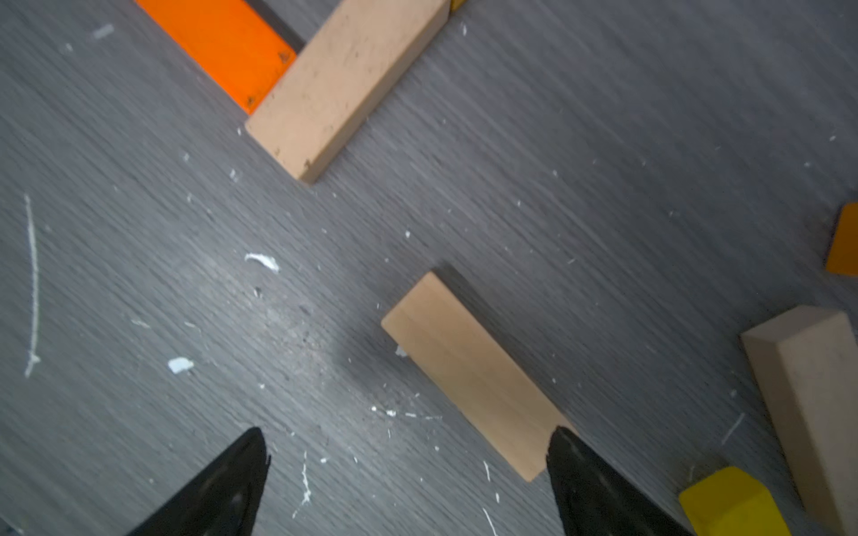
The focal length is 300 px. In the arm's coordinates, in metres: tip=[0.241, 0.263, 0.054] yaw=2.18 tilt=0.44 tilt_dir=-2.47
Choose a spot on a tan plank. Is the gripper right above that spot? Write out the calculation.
Tan plank: pixel (430, 324)
Where the gripper would land: (420, 385)
Gap right in the picture ≈ 0.004 m
Gap up in the picture ≈ 0.029 m
Picture right, in the arm's axes = (cos(yaw), sin(yaw)) = (cos(2.18), sin(2.18)) = (-0.572, 0.820)
Picture up, in the arm's axes = (-sin(yaw), cos(yaw)) = (-0.820, -0.572)
Move = gap right × picture right + gap up × picture up = 0.004 × (-0.572, 0.820) + 0.029 × (-0.820, -0.572) = (-0.026, -0.013) m
Target = tip + move = (0.241, 0.263) + (-0.026, -0.013) = (0.215, 0.250) m
Distance to move = √((-0.026)² + (-0.013)²) = 0.029 m
Lined up (within 0.02 m)? 0.029 ≥ 0.02, so no
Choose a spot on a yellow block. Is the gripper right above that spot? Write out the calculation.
Yellow block: pixel (728, 505)
Where the gripper would land: (420, 385)
Gap right in the picture ≈ 0.128 m
Gap up in the picture ≈ -0.039 m
Picture right, in the arm's axes = (cos(yaw), sin(yaw)) = (cos(2.18), sin(2.18)) = (-0.572, 0.820)
Picture up, in the arm's axes = (-sin(yaw), cos(yaw)) = (-0.820, -0.572)
Move = gap right × picture right + gap up × picture up = 0.128 × (-0.572, 0.820) + (-0.039) × (-0.820, -0.572) = (-0.041, 0.127) m
Target = tip + move = (0.241, 0.263) + (-0.041, 0.127) = (0.200, 0.390) m
Distance to move = √((-0.041)² + 0.127²) = 0.133 m
Lined up (within 0.02 m)? 0.133 ≥ 0.02, so no
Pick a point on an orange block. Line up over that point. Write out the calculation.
Orange block: pixel (221, 32)
Where the gripper would land: (420, 385)
Gap right in the picture ≈ -0.078 m
Gap up in the picture ≈ 0.136 m
Picture right, in the arm's axes = (cos(yaw), sin(yaw)) = (cos(2.18), sin(2.18)) = (-0.572, 0.820)
Picture up, in the arm's axes = (-sin(yaw), cos(yaw)) = (-0.820, -0.572)
Move = gap right × picture right + gap up × picture up = -0.078 × (-0.572, 0.820) + 0.136 × (-0.820, -0.572) = (-0.067, -0.142) m
Target = tip + move = (0.241, 0.263) + (-0.067, -0.142) = (0.174, 0.121) m
Distance to move = √((-0.067)² + (-0.142)²) = 0.157 m
Lined up before the move (within 0.02 m)? 0.157 ≥ 0.02, so no
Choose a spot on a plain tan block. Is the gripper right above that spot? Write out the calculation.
Plain tan block: pixel (373, 36)
Where the gripper would land: (420, 385)
Gap right in the picture ≈ -0.019 m
Gap up in the picture ≈ 0.133 m
Picture right, in the arm's axes = (cos(yaw), sin(yaw)) = (cos(2.18), sin(2.18)) = (-0.572, 0.820)
Picture up, in the arm's axes = (-sin(yaw), cos(yaw)) = (-0.820, -0.572)
Move = gap right × picture right + gap up × picture up = -0.019 × (-0.572, 0.820) + 0.133 × (-0.820, -0.572) = (-0.098, -0.092) m
Target = tip + move = (0.241, 0.263) + (-0.098, -0.092) = (0.143, 0.171) m
Distance to move = √((-0.098)² + (-0.092)²) = 0.134 m
Lined up (within 0.02 m)? 0.134 ≥ 0.02, so no
